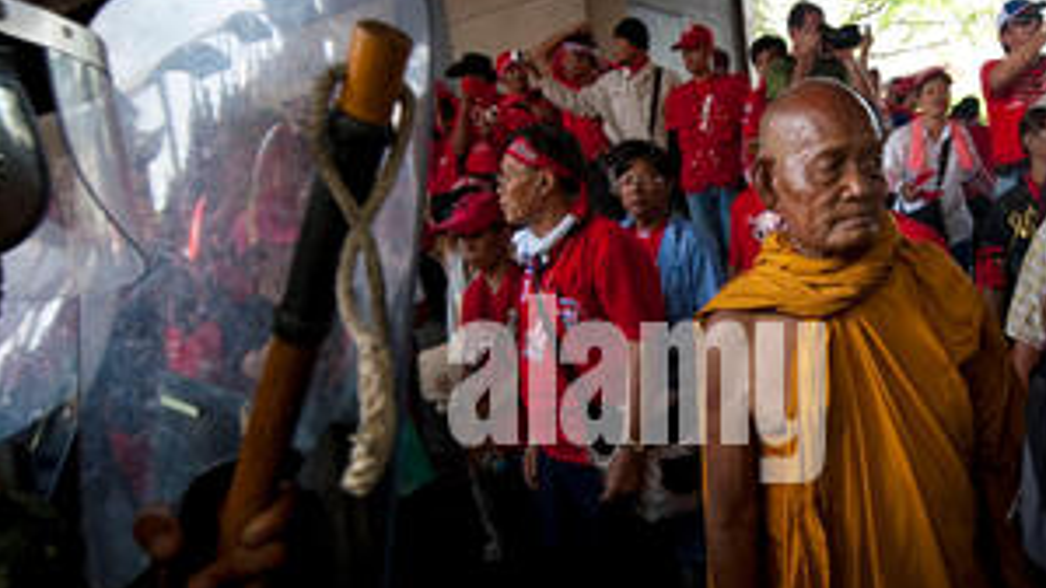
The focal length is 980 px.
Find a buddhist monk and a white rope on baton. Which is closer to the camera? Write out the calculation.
Buddhist monk: pixel (862, 551), depth ≈ 143.4 cm
White rope on baton: pixel (372, 264), depth ≈ 87.8 cm
Depths: 87.8 < 143.4
Closer: white rope on baton
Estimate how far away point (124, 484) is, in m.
1.024
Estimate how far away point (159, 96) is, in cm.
100.1
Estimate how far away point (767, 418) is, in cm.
143.6
